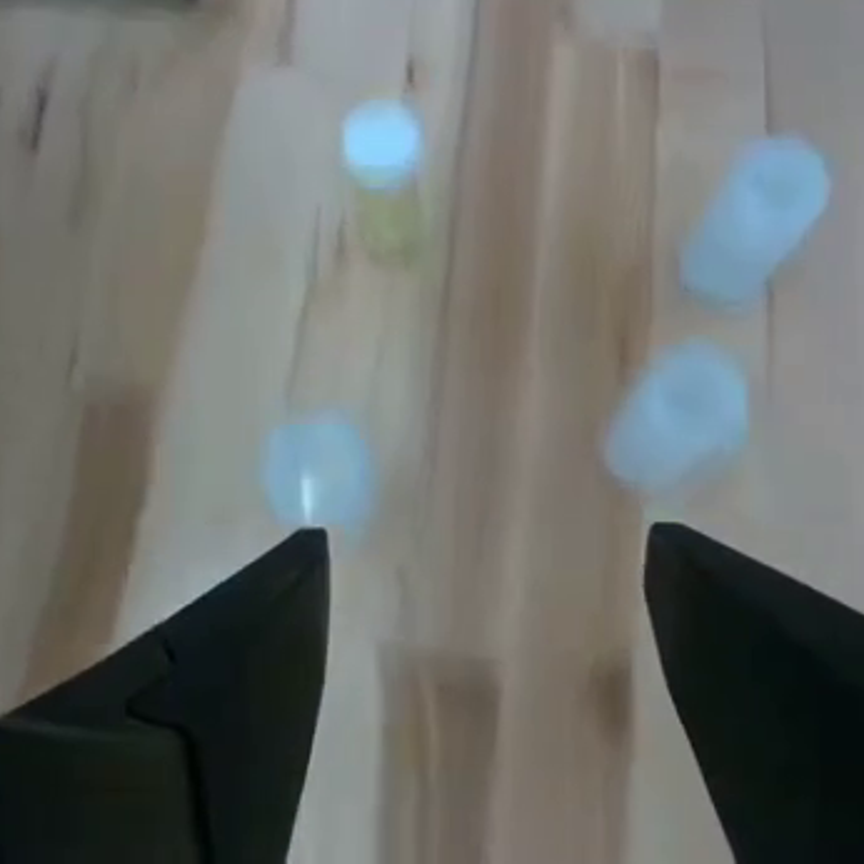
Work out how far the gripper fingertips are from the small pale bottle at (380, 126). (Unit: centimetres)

19.0

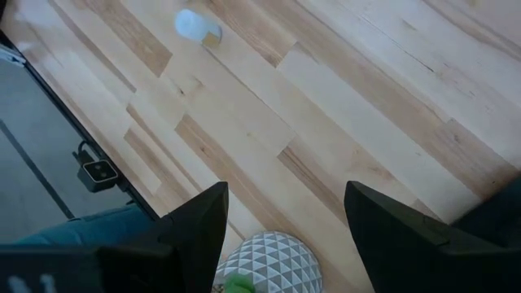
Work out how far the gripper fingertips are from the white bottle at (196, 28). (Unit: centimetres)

28.8

